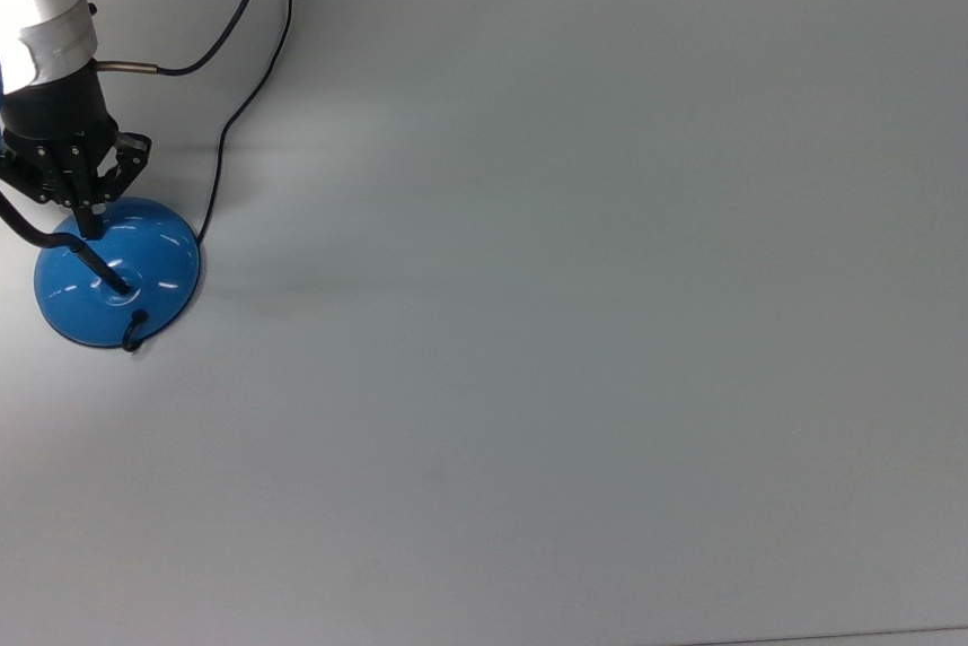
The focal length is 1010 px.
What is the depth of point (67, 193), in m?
0.815
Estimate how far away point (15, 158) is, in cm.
79.4
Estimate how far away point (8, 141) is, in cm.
77.4
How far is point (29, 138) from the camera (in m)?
0.742
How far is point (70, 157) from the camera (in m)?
0.779
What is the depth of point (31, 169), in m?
0.811
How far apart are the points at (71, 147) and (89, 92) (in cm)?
5.8
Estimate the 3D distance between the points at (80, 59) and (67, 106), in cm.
4.0
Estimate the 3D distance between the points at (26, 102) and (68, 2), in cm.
8.4
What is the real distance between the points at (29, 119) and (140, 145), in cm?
9.3
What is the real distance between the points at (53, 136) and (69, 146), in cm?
4.0
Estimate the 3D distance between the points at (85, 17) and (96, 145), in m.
0.114
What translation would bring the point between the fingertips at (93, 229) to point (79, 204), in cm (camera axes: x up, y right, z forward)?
2.0, 0.1, -3.1
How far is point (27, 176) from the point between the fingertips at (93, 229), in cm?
7.7
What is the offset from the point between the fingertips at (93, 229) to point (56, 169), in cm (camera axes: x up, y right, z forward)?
4.6, -0.1, -7.1
